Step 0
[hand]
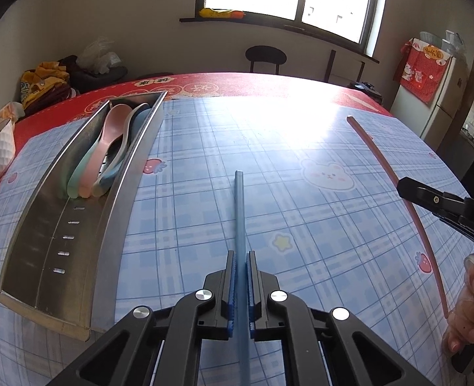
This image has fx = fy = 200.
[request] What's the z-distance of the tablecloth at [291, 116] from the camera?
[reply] about 307 mm
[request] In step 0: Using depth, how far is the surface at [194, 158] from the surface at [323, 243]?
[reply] about 149 mm
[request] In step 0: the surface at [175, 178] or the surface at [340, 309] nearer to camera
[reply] the surface at [340, 309]
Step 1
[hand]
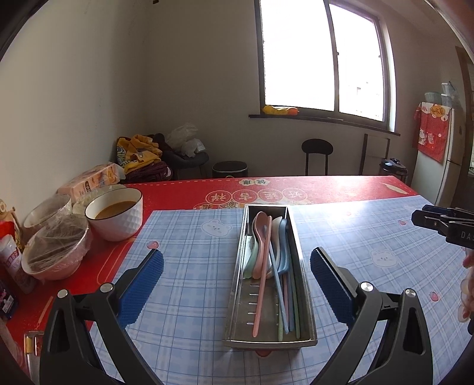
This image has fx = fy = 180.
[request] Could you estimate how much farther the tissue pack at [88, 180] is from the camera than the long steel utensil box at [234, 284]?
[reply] about 281 mm
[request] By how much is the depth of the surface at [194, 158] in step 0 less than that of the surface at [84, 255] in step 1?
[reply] 38 mm
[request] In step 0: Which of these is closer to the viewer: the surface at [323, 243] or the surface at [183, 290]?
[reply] the surface at [183, 290]
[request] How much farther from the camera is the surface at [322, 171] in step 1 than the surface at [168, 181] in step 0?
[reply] 1154 mm
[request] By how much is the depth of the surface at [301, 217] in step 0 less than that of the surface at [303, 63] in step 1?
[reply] 959 mm
